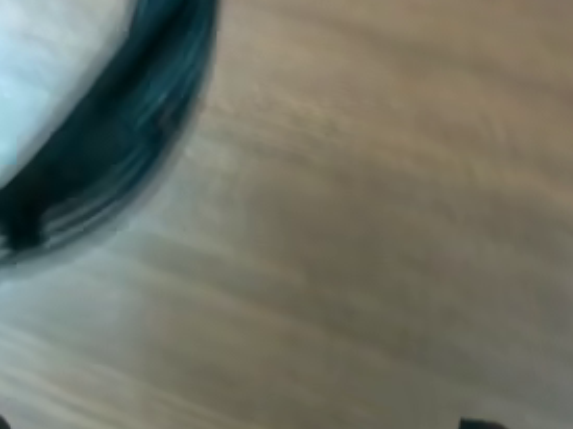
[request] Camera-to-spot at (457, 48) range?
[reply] 31.5 centimetres
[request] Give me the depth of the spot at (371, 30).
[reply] 31.8 centimetres
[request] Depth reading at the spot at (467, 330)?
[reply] 29.3 centimetres
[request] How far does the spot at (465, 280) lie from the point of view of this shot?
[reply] 29.7 centimetres
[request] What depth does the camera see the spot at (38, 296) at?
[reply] 29.9 centimetres
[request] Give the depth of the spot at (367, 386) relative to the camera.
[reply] 29.0 centimetres
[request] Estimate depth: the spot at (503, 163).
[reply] 30.6 centimetres
